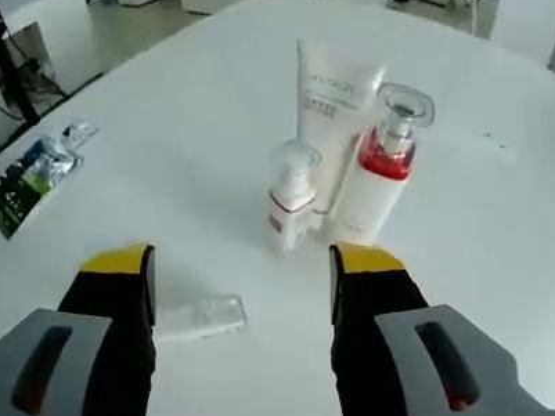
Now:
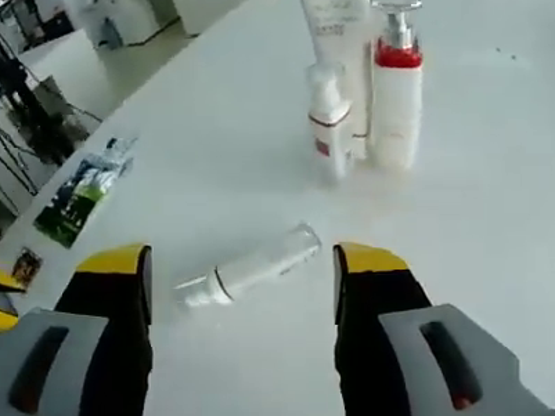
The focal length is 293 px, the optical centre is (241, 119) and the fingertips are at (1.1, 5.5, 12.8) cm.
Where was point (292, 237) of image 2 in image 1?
[221, 304]
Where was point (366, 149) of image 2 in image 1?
[322, 224]
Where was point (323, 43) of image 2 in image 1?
[308, 116]
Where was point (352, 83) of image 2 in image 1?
[324, 172]
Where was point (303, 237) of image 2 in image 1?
[232, 306]
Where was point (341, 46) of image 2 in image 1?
[326, 127]
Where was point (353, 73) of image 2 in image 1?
[329, 162]
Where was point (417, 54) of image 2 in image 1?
[406, 167]
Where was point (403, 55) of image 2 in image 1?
[391, 165]
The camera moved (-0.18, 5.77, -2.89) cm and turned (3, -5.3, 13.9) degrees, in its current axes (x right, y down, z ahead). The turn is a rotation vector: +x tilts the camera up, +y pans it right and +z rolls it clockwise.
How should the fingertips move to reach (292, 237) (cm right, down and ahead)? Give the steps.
In image 1: (221, 304)
Lens distortion: too large to triangulate
Depth by eye ≈ 20.9 cm
Right of the camera ≈ 3.9 cm
Down from the camera ≈ 9.0 cm
Offset = (right, down, depth) − fingertips = (3.9, 9.0, 20.9) − (1.1, 5.5, 12.8) = (2.8, 3.5, 8.1) cm
Between the fingers? no
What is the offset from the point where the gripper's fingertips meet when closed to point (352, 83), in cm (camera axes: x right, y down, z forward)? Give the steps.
In image 1: (324, 172)
Lens distortion: small
With the camera's turn undone = (324, 172) rotated by (-3, 5.3, -13.9) degrees = (368, 164)
Shift in y = 164 − 83 = 81 px
Pixels from centre = 164 − 119 = 45 px
Depth = (focal length × move down − pixels from centre × move ahead) / shift = (293 × 5.77 − 45 × (-2.89)) / 81 = (1690.61 − (-130.05)) / 81 = 1820.66 / 81 = 22.5 cm
Right of the camera ≈ 9.0 cm
Down from the camera ≈ -2.9 cm
Offset = (right, down, depth) − fingertips = (9.0, -2.9, 22.5) − (1.1, 5.5, 12.8) = (7.9, -8.4, 9.7) cm
Between the fingers? no
